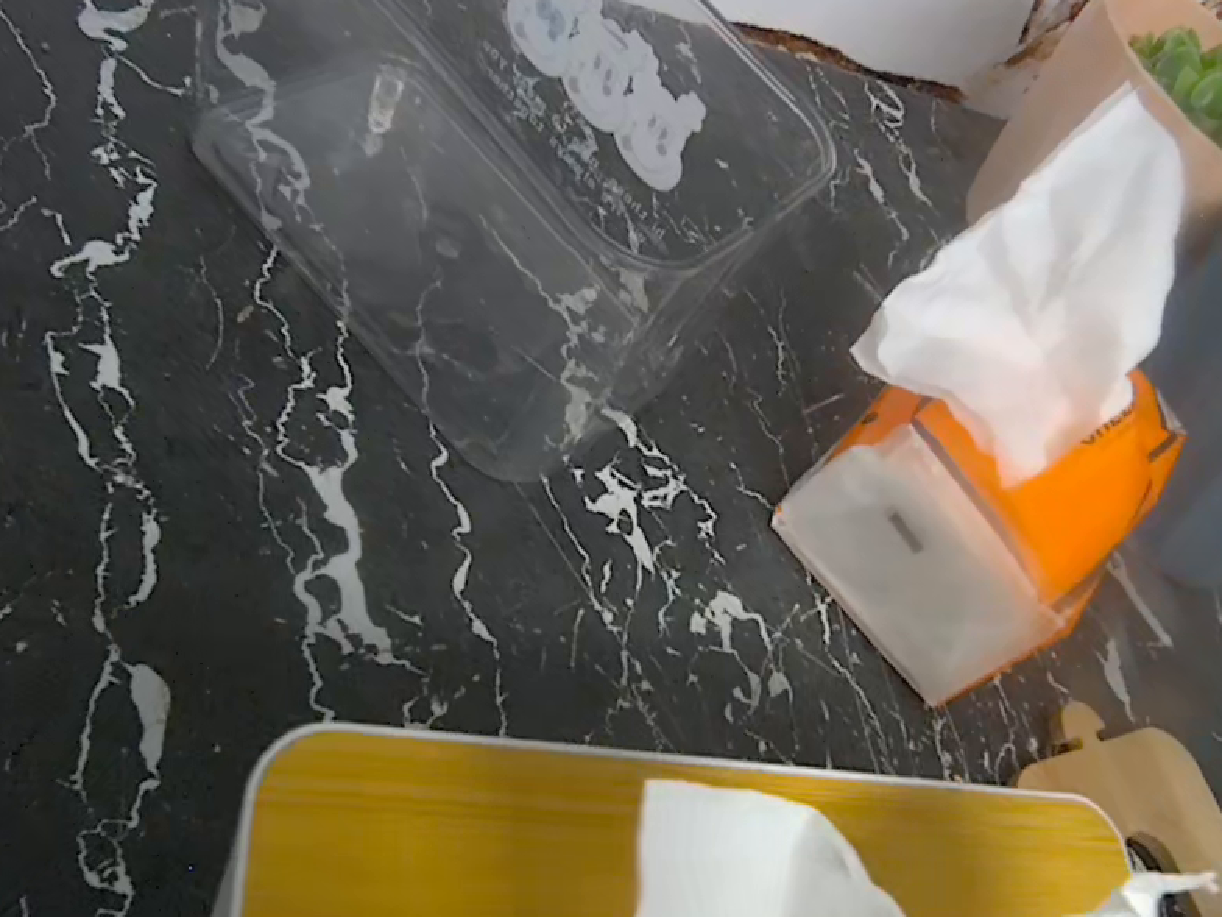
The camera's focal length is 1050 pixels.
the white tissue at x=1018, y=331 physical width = 0.071 metres
